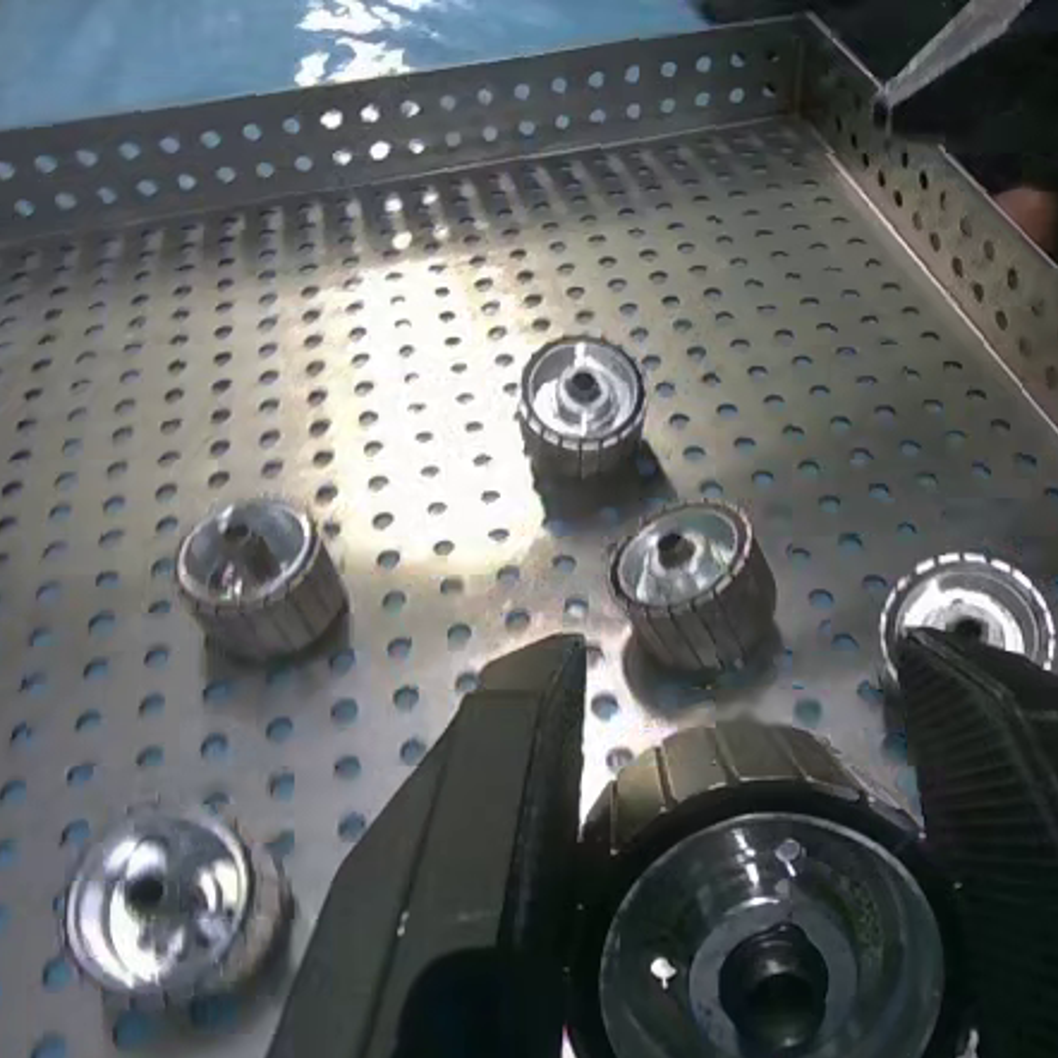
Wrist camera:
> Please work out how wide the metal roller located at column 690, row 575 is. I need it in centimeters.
3.5 cm
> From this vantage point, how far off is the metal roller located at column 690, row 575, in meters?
0.217 m
